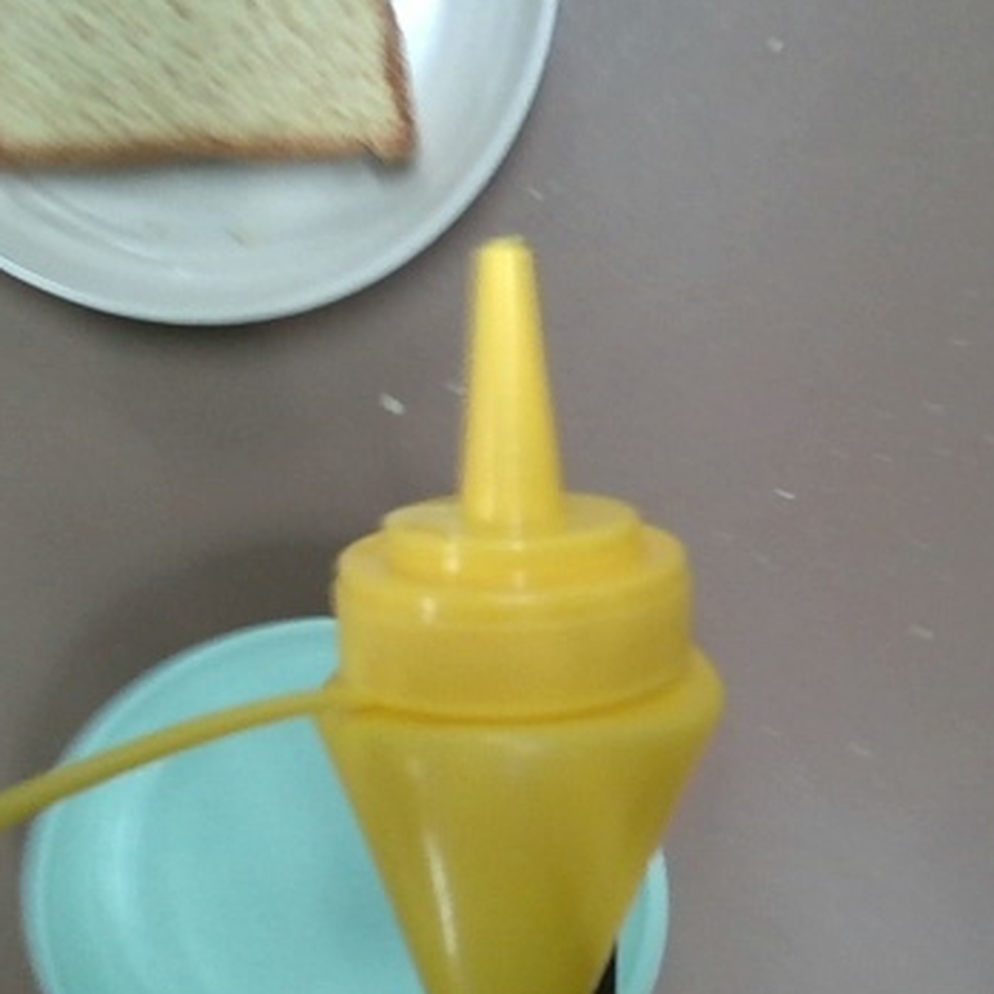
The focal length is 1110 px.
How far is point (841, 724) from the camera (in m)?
0.380
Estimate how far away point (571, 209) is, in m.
0.331
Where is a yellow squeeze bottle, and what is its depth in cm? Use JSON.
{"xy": [528, 704], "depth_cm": 10.3}
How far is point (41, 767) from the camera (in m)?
0.355
